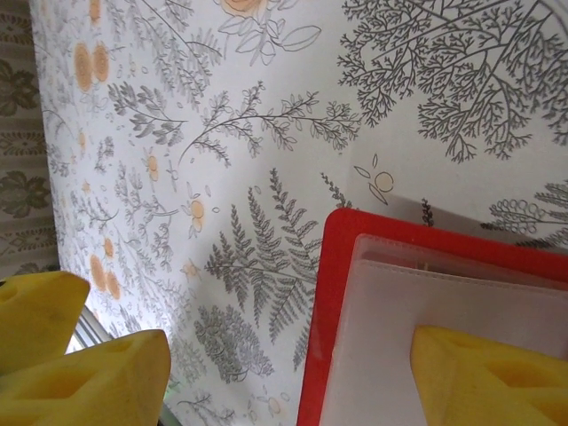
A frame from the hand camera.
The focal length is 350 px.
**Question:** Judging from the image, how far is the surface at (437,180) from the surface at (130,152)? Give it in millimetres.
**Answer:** 228

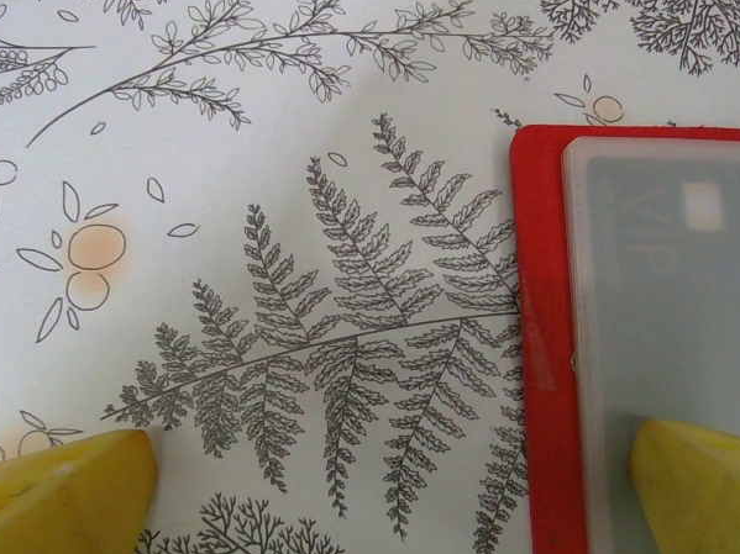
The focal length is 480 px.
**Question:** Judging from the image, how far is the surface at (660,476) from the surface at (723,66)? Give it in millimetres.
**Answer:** 104

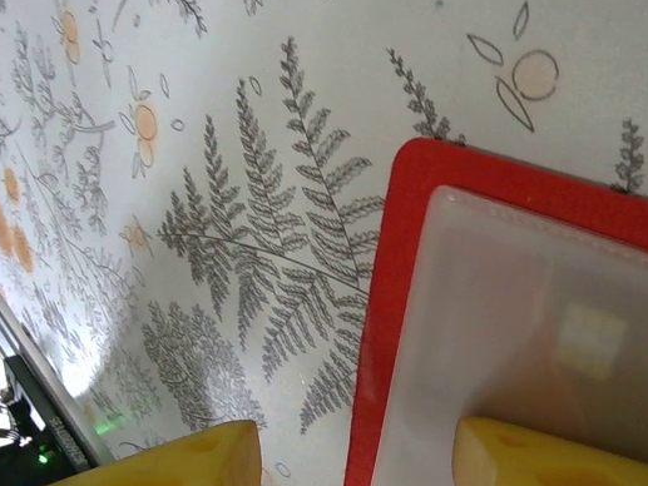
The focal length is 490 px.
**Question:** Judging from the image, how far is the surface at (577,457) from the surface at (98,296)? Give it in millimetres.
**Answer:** 212

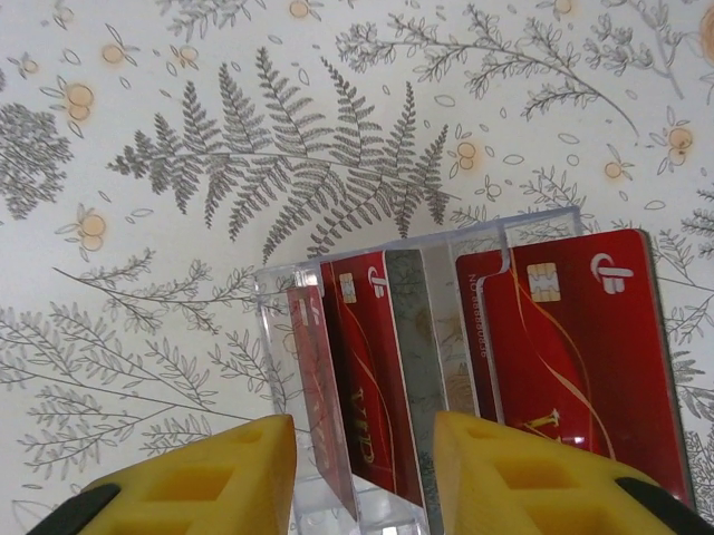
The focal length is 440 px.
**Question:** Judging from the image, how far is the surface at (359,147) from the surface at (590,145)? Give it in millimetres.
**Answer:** 120

